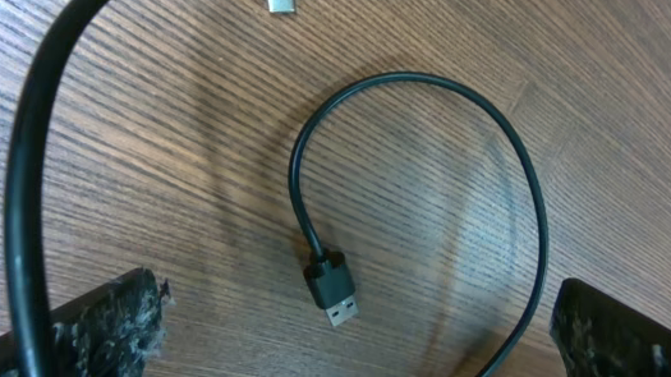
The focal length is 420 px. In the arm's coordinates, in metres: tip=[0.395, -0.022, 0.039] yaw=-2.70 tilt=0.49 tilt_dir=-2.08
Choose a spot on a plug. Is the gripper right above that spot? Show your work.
Plug: at (329, 280)
Where the gripper would land: (302, 225)
Gap right in the picture ≈ 0.008 m
Gap up in the picture ≈ -0.020 m
Picture right, in the arm's axes = (cos(yaw), sin(yaw)) = (cos(-2.70), sin(-2.70)) = (-0.904, -0.427)
Picture up, in the arm's axes = (-sin(yaw), cos(yaw)) = (0.427, -0.904)
Move = gap right * picture right + gap up * picture up = 0.008 * (-0.904, -0.427) + (-0.020) * (0.427, -0.904) = (-0.016, 0.015) m
Goal = tip + move = (0.395, -0.022) + (-0.016, 0.015) = (0.379, -0.007) m
Distance to move = sqrt((-0.016)^2 + 0.015^2) = 0.022 m
Lined up (within 0.02 m)? 0.022 >= 0.02, so no
